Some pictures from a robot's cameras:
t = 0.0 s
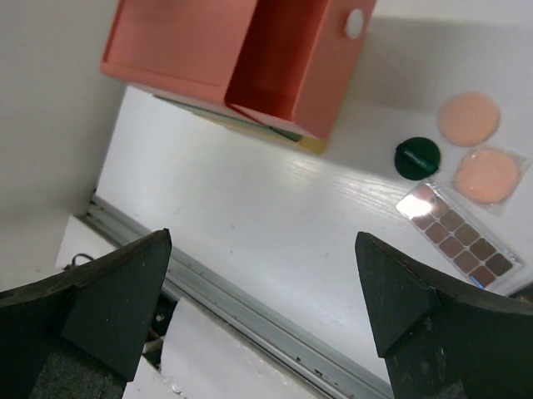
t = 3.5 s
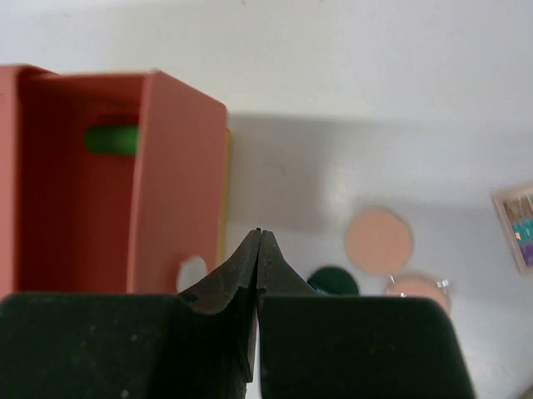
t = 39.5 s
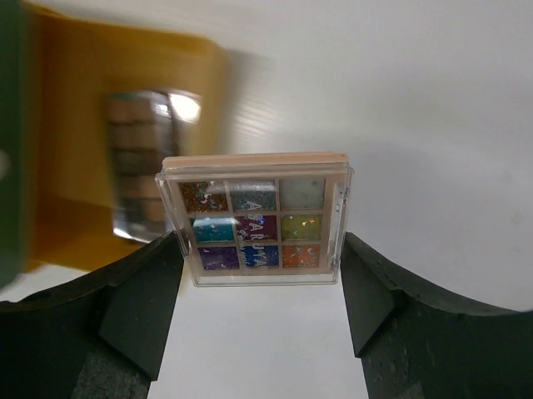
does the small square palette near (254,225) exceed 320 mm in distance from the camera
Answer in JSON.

{"estimate": false}

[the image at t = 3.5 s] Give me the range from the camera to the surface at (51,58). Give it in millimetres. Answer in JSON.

{"estimate_mm": 425}

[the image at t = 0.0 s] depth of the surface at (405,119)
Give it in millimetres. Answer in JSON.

{"estimate_mm": 406}

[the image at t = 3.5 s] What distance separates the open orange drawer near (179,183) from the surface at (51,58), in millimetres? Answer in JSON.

{"estimate_mm": 412}

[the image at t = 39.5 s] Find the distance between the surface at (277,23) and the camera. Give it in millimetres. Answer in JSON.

{"estimate_mm": 254}

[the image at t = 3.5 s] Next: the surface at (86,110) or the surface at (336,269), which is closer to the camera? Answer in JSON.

{"estimate": "surface at (86,110)"}

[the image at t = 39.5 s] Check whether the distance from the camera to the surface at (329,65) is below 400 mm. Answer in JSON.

{"estimate": true}

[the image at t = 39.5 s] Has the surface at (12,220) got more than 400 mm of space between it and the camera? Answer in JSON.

{"estimate": false}

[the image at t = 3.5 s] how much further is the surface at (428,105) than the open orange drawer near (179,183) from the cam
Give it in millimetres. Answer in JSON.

{"estimate_mm": 138}

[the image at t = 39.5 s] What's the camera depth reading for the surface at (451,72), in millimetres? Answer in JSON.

{"estimate_mm": 250}

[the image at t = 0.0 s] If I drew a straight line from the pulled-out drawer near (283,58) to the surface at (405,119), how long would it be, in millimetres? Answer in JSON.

{"estimate_mm": 180}

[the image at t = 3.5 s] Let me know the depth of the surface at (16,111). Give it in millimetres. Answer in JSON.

{"estimate_mm": 144}

